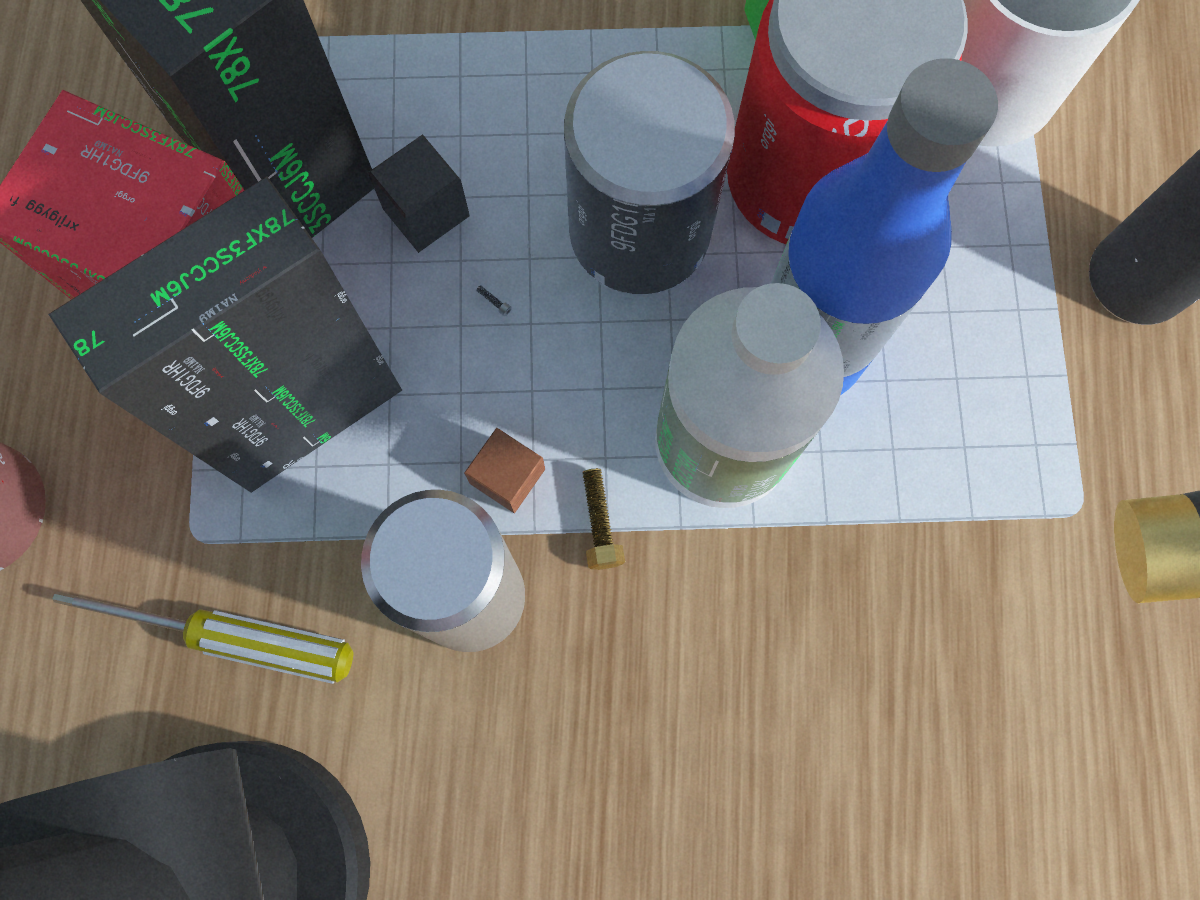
[request] ok so the bolt at (600, 525) and the surface at (341, 296), which one is further away from the camera in this shot
Reply in plain English.
[reply] The bolt at (600, 525) is the farther one.
[request] ok so the can at (443, 571) and the screwdriver at (243, 639), which one is further away from the camera in this shot
Reply in plain English.
[reply] The screwdriver is the farther one.
[request] ok so the surface at (1099, 429) and the bottle at (746, 393), which one is further away from the camera in this shot
Reply in plain English.
[reply] The surface at (1099, 429) is the farther one.
[request] ok so the surface at (17, 86) and the surface at (860, 365), which one is further away from the camera in this shot
Reply in plain English.
[reply] The surface at (17, 86) is the farther one.
